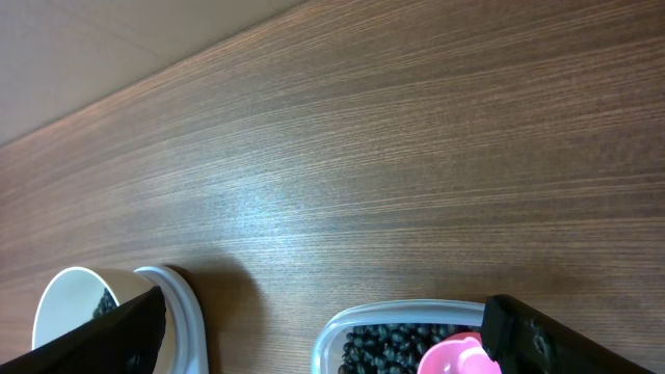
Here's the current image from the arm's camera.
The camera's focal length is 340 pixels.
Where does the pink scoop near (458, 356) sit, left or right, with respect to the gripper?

Right

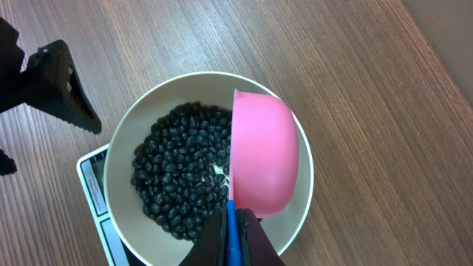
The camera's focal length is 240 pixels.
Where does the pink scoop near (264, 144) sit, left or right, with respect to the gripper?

Right

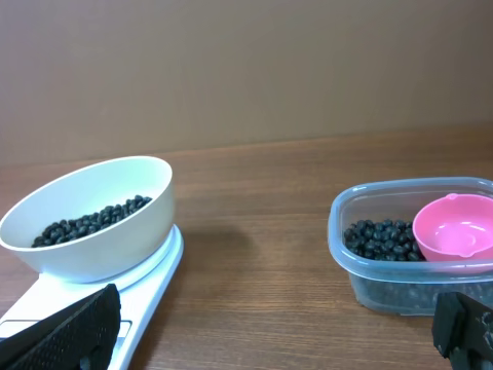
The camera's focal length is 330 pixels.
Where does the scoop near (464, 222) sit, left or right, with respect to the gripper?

Right

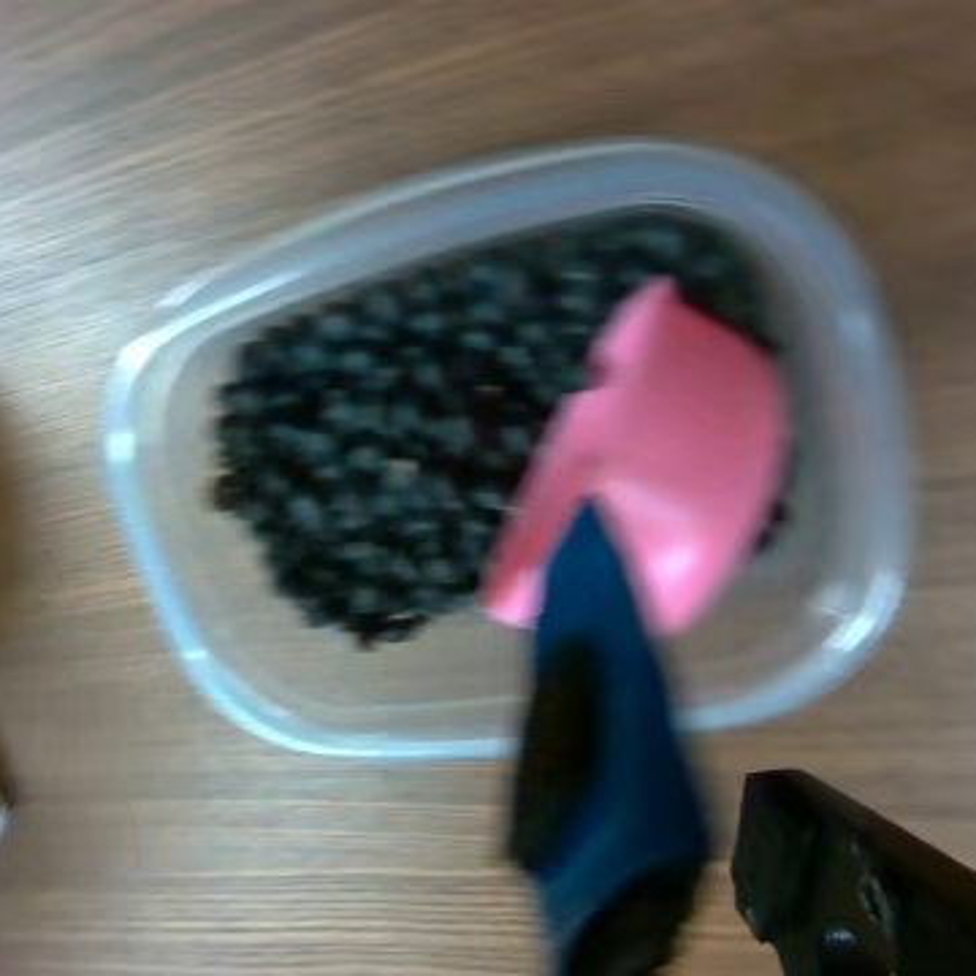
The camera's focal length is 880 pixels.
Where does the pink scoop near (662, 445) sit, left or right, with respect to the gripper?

Right

